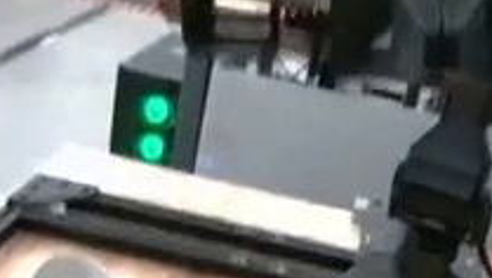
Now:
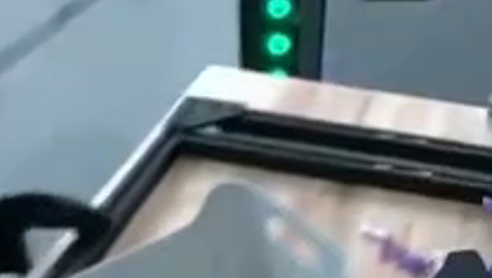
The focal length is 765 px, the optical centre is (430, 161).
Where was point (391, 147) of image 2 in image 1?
[248, 241]
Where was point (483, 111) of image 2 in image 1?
[346, 216]
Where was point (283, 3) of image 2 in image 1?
[161, 107]
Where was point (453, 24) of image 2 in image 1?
[330, 140]
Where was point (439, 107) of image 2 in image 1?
[301, 207]
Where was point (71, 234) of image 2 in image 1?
out of view
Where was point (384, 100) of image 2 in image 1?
[247, 196]
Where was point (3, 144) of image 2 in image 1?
out of view
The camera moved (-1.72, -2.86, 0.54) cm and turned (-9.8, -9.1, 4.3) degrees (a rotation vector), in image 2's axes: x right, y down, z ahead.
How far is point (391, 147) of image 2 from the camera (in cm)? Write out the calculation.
In image 1: (248, 241)
Lens distortion: small
With the camera's turn undone = (248, 241) rotated by (9.8, 9.1, -4.3) degrees = (375, 118)
Disparity in y = 118 - 147 = -29 px
Pixels from centre = 118 - 161 = -43 px
Depth = (focal length * move down - pixels from centre * move ahead) / disparity = (765 * (-2.86) - (-43) * 0.54) / (-29) = (-2187.9 - (-23.22)) / (-29) = -2164.68 / (-29) = 74.6 cm
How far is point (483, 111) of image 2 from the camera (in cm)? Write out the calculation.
In image 1: (346, 216)
Lens distortion: small
With the camera's turn undone = (346, 216) rotated by (9.8, 9.1, -4.3) degrees = (467, 86)
Disparity in y = 86 - 111 = -25 px
Pixels from centre = 86 - 161 = -75 px
Depth = (focal length * move down - pixels from centre * move ahead) / disparity = (765 * (-2.86) - (-75) * 0.54) / (-25) = (-2187.9 - (-40.5)) / (-25) = -2147.4 / (-25) = 85.9 cm
